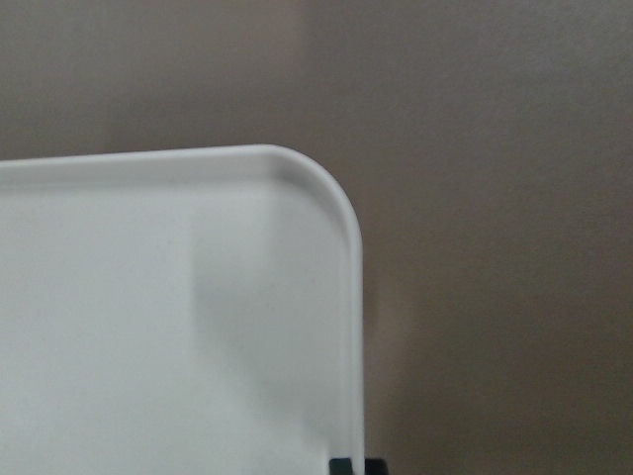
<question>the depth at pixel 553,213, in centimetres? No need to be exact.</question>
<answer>21 cm</answer>
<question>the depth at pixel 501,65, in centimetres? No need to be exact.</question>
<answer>21 cm</answer>
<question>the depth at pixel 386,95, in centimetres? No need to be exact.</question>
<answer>23 cm</answer>
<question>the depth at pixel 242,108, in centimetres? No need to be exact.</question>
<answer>26 cm</answer>
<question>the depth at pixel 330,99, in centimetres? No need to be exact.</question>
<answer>24 cm</answer>
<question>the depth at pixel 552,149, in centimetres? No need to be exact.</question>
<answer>21 cm</answer>
